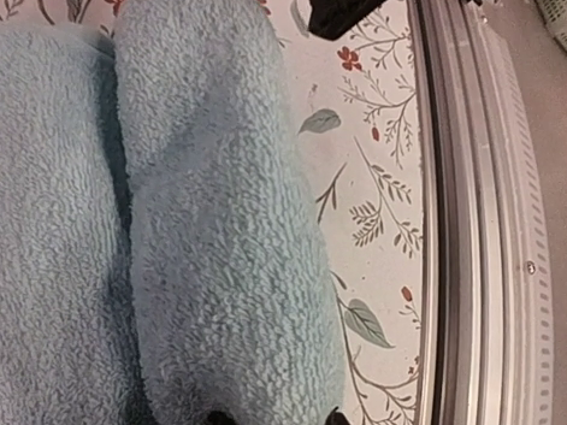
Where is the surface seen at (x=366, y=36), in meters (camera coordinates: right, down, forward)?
(0.054, -0.114, 0.246)

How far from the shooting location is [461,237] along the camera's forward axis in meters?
0.244

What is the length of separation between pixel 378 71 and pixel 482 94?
0.452ft

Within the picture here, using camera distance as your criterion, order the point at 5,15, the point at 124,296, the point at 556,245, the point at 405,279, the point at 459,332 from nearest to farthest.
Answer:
the point at 124,296 < the point at 5,15 < the point at 405,279 < the point at 459,332 < the point at 556,245

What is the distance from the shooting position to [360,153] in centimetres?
20.7

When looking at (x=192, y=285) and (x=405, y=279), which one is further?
(x=405, y=279)

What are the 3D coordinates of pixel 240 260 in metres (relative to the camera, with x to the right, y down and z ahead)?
(-0.009, 0.010, 0.087)

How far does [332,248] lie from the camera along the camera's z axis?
18.0cm

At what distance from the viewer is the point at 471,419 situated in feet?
0.657

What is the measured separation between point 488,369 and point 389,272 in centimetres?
10.3

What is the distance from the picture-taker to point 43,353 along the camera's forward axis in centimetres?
9.0

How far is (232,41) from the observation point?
0.111 meters

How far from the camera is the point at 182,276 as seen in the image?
0.292 ft

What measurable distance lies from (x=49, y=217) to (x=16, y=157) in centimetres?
2.0

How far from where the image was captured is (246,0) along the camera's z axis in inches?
4.66

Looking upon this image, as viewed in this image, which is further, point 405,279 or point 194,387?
point 405,279

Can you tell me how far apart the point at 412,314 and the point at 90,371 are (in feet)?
0.504

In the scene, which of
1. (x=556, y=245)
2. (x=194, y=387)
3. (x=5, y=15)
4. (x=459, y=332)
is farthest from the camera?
(x=556, y=245)

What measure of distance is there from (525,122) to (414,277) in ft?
0.865

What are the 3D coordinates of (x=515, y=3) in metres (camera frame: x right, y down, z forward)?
(0.369, -0.333, 0.522)

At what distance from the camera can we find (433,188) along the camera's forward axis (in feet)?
0.772

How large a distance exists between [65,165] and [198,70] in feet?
0.151
